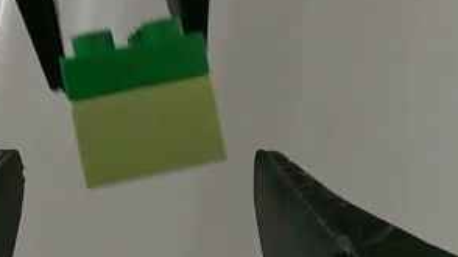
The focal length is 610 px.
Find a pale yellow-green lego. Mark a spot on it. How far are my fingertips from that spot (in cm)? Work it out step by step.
Where the fingertips would meet: pixel (133, 164), depth ≈ 14.9 cm
Pale yellow-green lego: pixel (147, 131), depth ≈ 13.5 cm
Forward = object depth - fingertip depth = 13.5 - 14.9 = -1.4 cm
Right of the fingertips ≈ 0.4 cm
Down from the fingertips ≈ -0.9 cm
Total distance = sqrt(forward^2 + right^2 + down^2) = sqrt((-1.4)^2 + 0.4^2 + (-0.9)^2) = 1.7 cm
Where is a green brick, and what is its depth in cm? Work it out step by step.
Position in the image: (161, 53)
Edge pixels: (62, 71), (204, 43)
Size in the image = sqrt((204 - 62)^2 + (71 - 43)^2) = 145 px
Actual size ≈ 3.2 cm
Depth = focal length * actual size / size in the image = 610 * 3.2 / 145 = 13.5 cm
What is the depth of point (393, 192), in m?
0.625
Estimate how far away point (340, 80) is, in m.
0.640
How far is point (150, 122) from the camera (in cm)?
13.5
